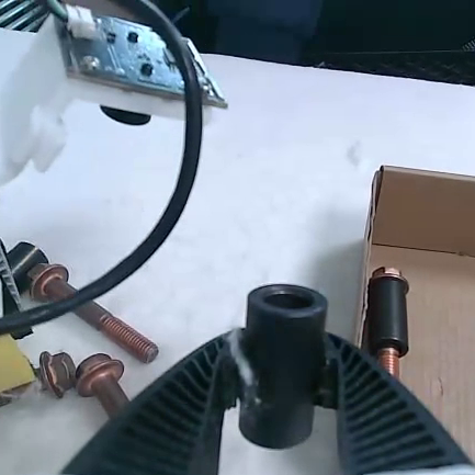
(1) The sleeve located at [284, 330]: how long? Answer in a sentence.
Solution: Taking its longest dimension, the sleeve located at [284, 330] measures about 4.2 cm.
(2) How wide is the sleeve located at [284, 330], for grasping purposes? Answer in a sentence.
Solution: The sleeve located at [284, 330] measures 2.2 cm across.
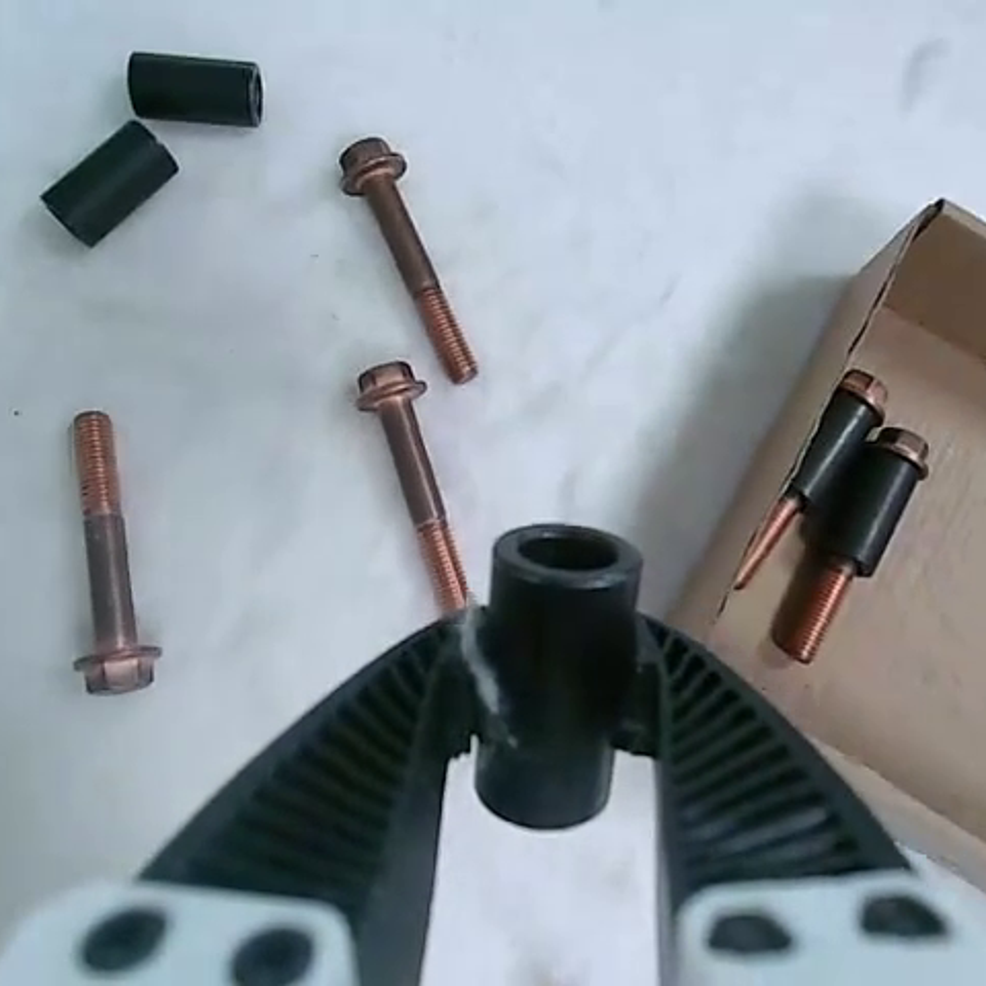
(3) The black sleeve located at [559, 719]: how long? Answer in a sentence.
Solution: Taking its longest dimension, the black sleeve located at [559, 719] measures about 4.2 cm.
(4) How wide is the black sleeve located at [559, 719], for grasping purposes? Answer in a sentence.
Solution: The black sleeve located at [559, 719] measures 2.2 cm across.
